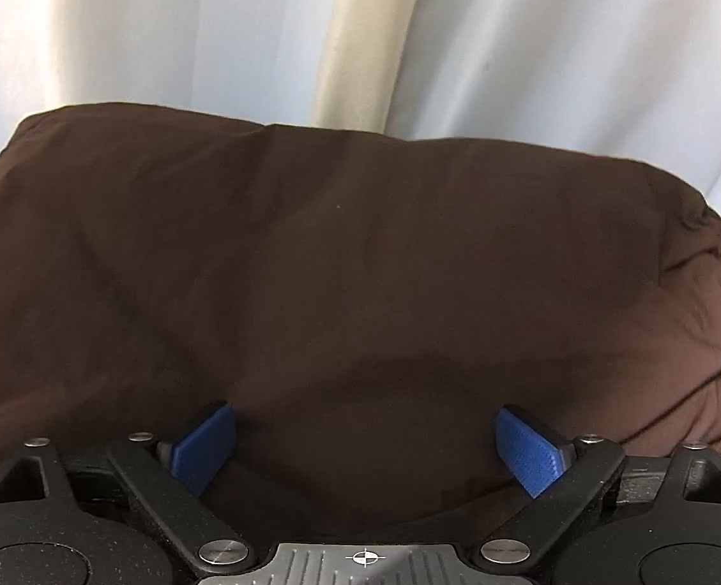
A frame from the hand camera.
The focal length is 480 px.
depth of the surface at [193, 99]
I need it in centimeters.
32.3 centimeters
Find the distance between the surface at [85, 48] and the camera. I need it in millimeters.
269 millimeters
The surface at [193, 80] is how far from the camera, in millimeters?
311 millimeters
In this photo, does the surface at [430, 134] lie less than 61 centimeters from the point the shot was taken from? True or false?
true
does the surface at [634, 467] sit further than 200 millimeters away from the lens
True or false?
false
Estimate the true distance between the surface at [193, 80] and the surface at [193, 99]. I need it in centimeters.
1.7 centimeters
